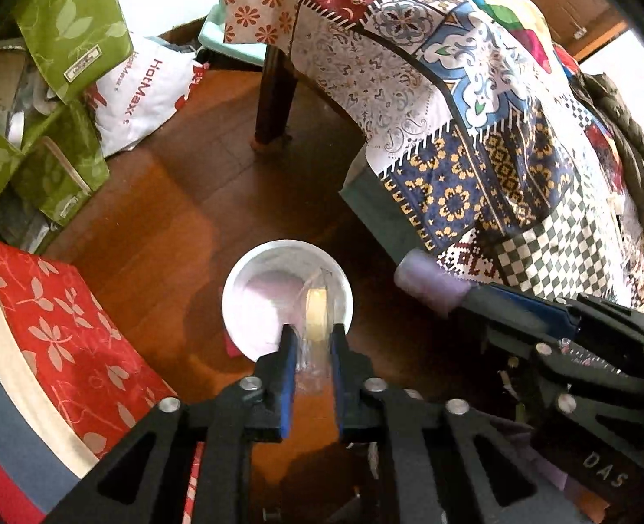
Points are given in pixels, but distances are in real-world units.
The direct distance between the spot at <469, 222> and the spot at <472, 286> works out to 20.7 cm.
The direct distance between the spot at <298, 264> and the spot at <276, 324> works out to 14.0 cm.
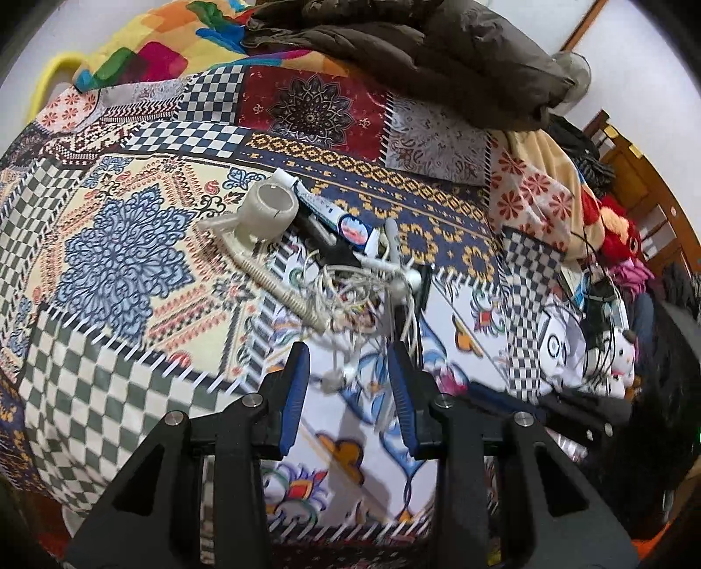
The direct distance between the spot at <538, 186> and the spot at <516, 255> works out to 11.4 cm.
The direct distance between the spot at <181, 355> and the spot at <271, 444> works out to 10.7 cm.
